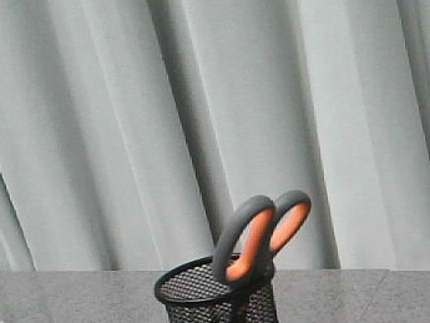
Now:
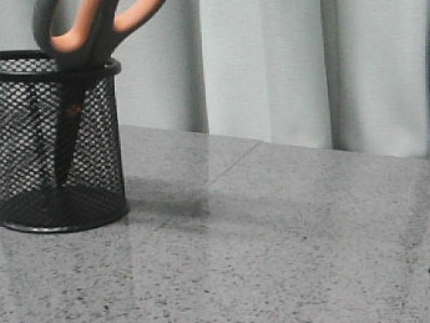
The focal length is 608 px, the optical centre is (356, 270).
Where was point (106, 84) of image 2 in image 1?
[266, 287]
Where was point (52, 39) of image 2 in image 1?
[227, 272]
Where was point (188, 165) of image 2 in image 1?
[330, 312]
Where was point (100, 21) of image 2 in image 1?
[260, 250]
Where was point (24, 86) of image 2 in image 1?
[207, 308]
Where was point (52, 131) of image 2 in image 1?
out of view
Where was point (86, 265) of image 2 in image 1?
out of view
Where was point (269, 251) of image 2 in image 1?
out of view
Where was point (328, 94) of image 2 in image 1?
out of view
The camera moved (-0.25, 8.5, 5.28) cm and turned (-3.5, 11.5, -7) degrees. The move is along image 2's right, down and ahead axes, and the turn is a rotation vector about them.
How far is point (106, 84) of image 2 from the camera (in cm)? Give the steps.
In image 1: (266, 287)
Lens distortion: small
With the camera's turn undone = (266, 287) rotated by (3.5, -11.5, 7) degrees = (137, 230)
Disparity in y = 230 - 84 = 146 px
Pixels from centre = 230 - 270 = -40 px
Depth = (focal length * move down - pixels from centre * move ahead) / disparity = (608 * 8.5 - (-40) * 5.28) / 146 = (5168 - (-211.2)) / 146 = 5379.2 / 146 = 36.8 cm
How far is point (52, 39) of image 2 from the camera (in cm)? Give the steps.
In image 1: (227, 272)
Lens distortion: too large to triangulate
Depth ≈ 32.5 cm
